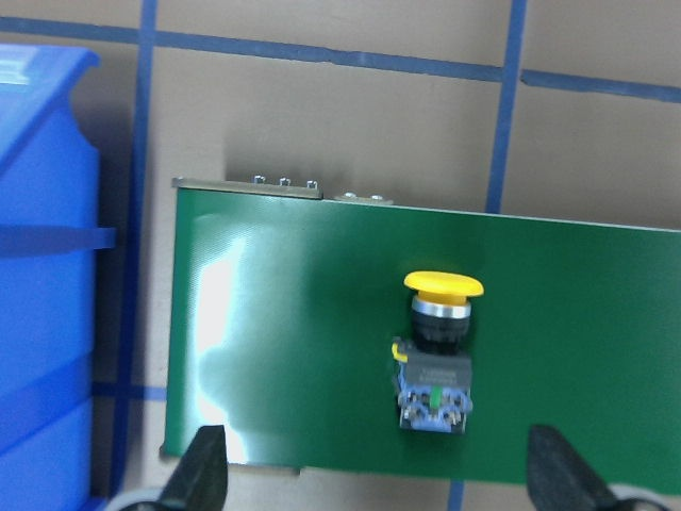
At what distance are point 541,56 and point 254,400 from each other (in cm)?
28.2

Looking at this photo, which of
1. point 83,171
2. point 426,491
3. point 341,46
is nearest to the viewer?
point 83,171

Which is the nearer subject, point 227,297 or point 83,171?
point 227,297

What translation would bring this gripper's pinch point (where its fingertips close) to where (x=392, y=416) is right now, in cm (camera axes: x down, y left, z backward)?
(3.1, -1.5, -11.3)

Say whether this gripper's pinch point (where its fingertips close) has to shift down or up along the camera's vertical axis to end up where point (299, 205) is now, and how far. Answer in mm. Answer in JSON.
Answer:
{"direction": "up", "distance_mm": 85}

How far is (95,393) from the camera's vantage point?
34.1 cm

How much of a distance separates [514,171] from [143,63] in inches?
10.09

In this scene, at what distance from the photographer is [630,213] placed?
0.33 metres

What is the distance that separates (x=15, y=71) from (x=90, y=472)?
264mm

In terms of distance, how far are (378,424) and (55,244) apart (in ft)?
0.65

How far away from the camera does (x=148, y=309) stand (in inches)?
13.26

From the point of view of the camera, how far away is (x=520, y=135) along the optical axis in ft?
1.08

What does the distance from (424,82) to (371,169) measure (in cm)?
6.7

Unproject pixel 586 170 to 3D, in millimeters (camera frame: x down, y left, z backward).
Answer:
(-58, -163, -331)

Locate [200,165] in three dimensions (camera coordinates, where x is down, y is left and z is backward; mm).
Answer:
(-61, 95, -330)

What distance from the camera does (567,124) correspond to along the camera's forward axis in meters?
0.33

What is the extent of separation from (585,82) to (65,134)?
32.4cm

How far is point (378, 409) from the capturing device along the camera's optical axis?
273 millimetres

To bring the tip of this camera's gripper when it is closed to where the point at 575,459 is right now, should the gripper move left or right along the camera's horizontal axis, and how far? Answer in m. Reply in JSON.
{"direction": "right", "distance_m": 0.045}

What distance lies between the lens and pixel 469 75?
12.83 inches

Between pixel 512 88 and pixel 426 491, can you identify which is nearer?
pixel 512 88

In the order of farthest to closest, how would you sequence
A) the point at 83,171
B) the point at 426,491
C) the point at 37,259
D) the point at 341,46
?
the point at 426,491 > the point at 341,46 > the point at 83,171 > the point at 37,259

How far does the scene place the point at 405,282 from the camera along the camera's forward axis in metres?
0.27

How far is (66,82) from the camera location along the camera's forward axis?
259mm

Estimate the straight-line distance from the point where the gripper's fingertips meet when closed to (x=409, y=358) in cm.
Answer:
9.6

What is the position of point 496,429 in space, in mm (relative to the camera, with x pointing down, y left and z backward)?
(96, -85, -274)

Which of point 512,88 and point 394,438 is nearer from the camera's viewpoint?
point 394,438
